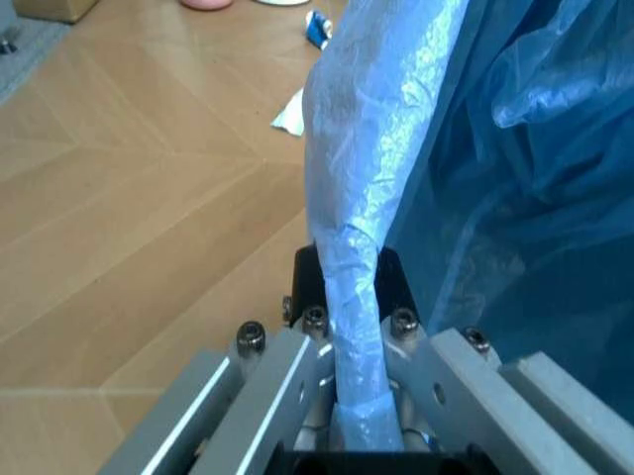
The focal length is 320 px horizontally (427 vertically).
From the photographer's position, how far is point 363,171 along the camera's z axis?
0.322 feet

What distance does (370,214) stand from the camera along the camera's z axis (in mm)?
98

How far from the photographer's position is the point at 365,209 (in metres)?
0.10

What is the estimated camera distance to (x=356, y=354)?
87 millimetres
